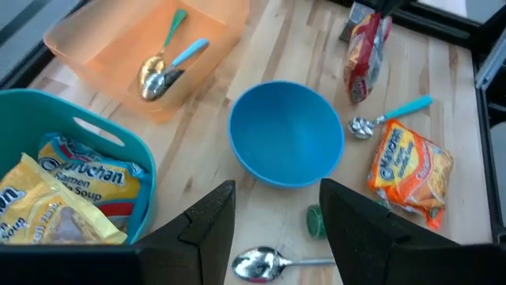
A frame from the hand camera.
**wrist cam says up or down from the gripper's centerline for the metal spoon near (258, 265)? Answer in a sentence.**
Camera frame says down.

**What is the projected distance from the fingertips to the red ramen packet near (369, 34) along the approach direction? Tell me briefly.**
Approximately 272 mm.

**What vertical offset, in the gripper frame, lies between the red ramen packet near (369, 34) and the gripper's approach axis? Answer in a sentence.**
Go 78 mm up.

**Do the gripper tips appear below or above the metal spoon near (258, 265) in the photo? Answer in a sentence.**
The gripper tips appear above the metal spoon near (258, 265) in the photo.

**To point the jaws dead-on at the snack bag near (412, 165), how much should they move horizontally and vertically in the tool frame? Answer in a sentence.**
To center the snack bag near (412, 165) on the tool axis, the gripper moves 215 mm to the right and 97 mm down.

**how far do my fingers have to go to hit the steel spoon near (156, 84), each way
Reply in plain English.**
Should be 161 mm to the left, 9 mm up and 301 mm forward.

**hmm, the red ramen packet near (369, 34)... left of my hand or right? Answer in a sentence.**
I'd say right.

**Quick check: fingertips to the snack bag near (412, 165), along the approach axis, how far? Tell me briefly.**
About 238 mm, forward only.

